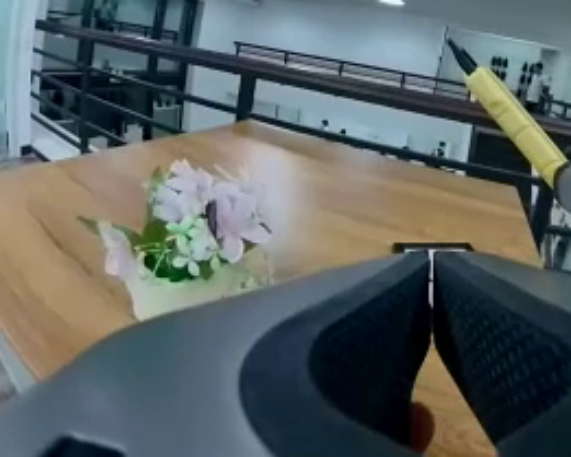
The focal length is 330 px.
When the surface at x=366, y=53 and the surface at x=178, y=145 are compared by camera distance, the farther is the surface at x=366, y=53.
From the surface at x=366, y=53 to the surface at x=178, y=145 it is 5.59 m.
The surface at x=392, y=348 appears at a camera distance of 0.10 m.
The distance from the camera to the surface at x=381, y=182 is 0.87 m.
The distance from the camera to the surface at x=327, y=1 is 5.32 m.
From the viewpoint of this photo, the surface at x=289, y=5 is 5.80 m away.
